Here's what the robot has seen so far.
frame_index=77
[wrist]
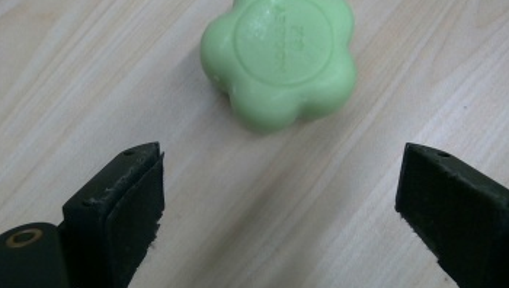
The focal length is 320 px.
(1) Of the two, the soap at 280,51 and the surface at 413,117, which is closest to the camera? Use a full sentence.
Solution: For the soap at 280,51 versus the surface at 413,117, closer to the camera is the soap at 280,51.
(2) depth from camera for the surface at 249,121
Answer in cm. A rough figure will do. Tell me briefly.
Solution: The surface at 249,121 sits 12cm from the camera.
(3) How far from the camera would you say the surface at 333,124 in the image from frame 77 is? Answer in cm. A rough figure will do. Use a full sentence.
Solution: The depth of the surface at 333,124 in the image from frame 77 is 15cm.
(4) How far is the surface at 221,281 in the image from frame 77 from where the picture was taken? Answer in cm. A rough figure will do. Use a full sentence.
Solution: Along the camera's viewing axis, the surface at 221,281 in the image from frame 77 is 14cm out.
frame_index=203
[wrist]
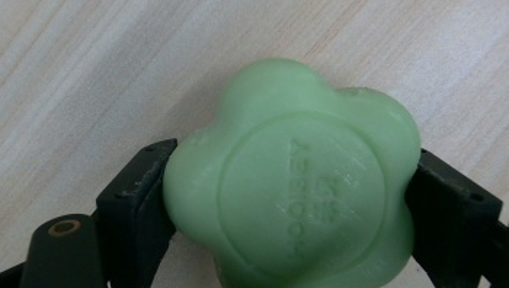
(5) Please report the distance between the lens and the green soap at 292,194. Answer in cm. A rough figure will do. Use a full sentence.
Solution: The range from the camera to the green soap at 292,194 is 7cm.
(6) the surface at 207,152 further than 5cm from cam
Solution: Yes
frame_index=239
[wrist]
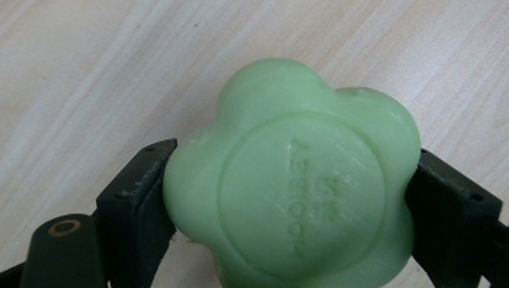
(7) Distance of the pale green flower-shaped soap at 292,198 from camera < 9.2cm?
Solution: Yes
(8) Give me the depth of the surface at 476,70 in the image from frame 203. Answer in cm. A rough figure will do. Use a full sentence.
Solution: The surface at 476,70 in the image from frame 203 sits 11cm from the camera.
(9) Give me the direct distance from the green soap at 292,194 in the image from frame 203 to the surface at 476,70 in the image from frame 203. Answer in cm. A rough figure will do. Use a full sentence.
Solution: The vector from the green soap at 292,194 in the image from frame 203 to the surface at 476,70 in the image from frame 203 has a length of 8cm.
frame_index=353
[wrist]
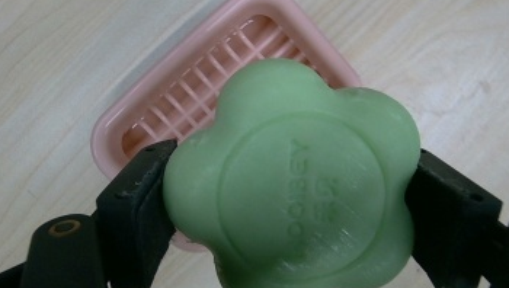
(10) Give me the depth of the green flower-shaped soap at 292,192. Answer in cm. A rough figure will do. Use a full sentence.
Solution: Relative to the camera, the green flower-shaped soap at 292,192 sits at a depth of 7cm.
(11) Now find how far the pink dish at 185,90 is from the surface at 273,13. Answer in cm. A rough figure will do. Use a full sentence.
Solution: The estimated distance from the pink dish at 185,90 to the surface at 273,13 is 6cm.
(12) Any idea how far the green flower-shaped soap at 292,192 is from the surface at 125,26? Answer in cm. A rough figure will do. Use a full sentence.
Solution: The Euclidean distance from the green flower-shaped soap at 292,192 to the surface at 125,26 measures 15cm.
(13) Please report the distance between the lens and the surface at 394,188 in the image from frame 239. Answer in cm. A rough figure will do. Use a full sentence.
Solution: From the look of it, the surface at 394,188 in the image from frame 239 is 8cm from the camera.
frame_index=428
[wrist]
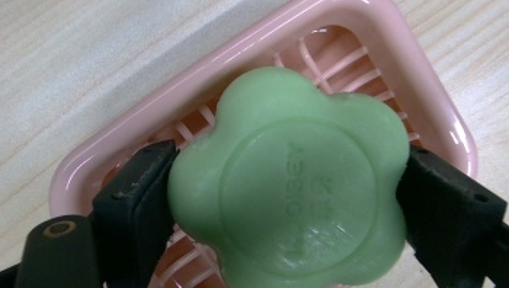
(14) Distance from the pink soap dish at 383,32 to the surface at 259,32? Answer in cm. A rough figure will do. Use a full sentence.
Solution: The distance separating the surface at 259,32 and the pink soap dish at 383,32 is roughly 4cm.
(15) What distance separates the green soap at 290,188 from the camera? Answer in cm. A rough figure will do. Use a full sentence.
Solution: Looking through the camera, the green soap at 290,188 is about 7cm away.
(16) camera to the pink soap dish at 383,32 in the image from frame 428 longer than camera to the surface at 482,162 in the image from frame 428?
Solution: No
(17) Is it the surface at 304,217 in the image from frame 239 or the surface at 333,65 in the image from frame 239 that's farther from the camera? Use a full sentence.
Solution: Checking the surface at 304,217 in the image from frame 239 against the surface at 333,65 in the image from frame 239, the farther from the camera turns out to be the surface at 333,65 in the image from frame 239.
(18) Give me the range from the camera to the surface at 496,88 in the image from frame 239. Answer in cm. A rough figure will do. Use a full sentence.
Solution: Seen from the camera, the surface at 496,88 in the image from frame 239 lies at a depth of 15cm.
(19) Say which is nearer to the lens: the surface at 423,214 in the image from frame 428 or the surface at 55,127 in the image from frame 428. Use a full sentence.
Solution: Of the surface at 423,214 in the image from frame 428 and the surface at 55,127 in the image from frame 428, the camera is closer to the surface at 423,214 in the image from frame 428.
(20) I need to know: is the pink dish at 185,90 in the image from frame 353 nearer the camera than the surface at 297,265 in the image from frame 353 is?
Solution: No
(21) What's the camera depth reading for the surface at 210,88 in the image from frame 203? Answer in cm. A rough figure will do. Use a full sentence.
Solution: The surface at 210,88 in the image from frame 203 is at a depth of 10cm.
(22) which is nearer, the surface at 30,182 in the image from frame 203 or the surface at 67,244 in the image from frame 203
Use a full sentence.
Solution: When the surface at 30,182 in the image from frame 203 and the surface at 67,244 in the image from frame 203 are compared by distance to the camera, the closer is the surface at 67,244 in the image from frame 203.
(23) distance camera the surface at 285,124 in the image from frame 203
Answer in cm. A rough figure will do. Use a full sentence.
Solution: In camera coordinates, the surface at 285,124 in the image from frame 203 has a depth of 7cm.
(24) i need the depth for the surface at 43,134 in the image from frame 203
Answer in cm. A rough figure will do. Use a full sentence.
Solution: The distance from the camera to the surface at 43,134 in the image from frame 203 is 10cm.
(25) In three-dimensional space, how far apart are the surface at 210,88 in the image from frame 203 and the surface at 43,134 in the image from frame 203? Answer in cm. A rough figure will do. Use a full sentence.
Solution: The actual distance between the surface at 210,88 in the image from frame 203 and the surface at 43,134 in the image from frame 203 is close to 6cm.
